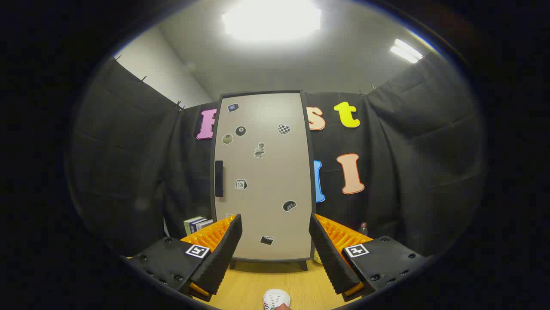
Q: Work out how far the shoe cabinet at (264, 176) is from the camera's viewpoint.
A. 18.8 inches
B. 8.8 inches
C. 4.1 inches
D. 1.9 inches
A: A
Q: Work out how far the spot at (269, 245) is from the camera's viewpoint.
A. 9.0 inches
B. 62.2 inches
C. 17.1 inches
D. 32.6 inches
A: C
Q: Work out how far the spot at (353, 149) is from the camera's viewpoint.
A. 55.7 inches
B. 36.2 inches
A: B
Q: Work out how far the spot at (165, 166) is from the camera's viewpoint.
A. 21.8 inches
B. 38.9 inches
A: B
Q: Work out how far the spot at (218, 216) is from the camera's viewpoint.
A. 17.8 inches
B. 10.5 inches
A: A
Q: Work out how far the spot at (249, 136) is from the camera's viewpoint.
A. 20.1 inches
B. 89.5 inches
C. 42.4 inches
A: A
